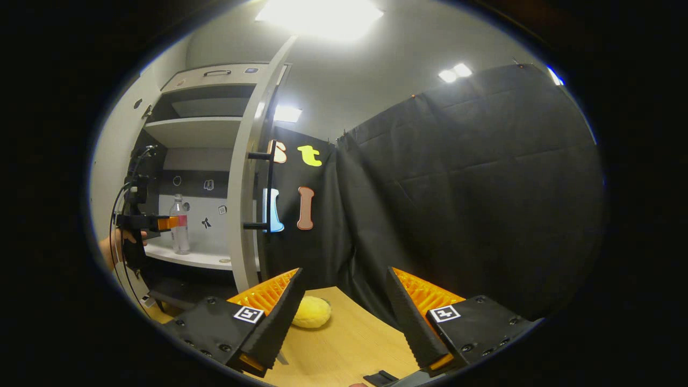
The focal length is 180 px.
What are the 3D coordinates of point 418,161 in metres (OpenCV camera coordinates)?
(0.421, -0.227, 0.869)

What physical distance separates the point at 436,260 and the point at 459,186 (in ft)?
1.44

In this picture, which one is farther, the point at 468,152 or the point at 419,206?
the point at 419,206

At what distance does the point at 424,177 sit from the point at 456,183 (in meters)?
0.19

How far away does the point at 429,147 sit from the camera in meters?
0.81

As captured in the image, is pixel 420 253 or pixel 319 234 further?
pixel 319 234

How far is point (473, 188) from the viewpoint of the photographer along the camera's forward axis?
61.2 cm

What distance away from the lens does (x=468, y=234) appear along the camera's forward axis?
0.61 meters

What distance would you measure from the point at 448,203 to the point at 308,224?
0.83 meters

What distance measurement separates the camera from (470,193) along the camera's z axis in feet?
2.05

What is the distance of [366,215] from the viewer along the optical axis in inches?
44.60

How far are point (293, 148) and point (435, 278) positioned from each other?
1.29 metres

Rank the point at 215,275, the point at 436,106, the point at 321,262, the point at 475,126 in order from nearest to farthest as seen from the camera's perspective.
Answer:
the point at 215,275, the point at 475,126, the point at 436,106, the point at 321,262

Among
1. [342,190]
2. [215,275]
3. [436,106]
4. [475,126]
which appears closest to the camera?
[215,275]

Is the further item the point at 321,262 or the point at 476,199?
the point at 321,262

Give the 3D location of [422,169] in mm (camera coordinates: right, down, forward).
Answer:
(432, -170, 845)

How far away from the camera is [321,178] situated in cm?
124.2

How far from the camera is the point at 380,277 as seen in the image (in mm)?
933

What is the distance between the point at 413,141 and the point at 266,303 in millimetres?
1045

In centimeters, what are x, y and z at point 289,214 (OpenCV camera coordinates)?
(-32.5, 12.1, 99.4)

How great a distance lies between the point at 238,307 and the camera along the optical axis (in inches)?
2.59

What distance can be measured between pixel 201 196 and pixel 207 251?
26.2 cm

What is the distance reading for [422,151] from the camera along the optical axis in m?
0.85
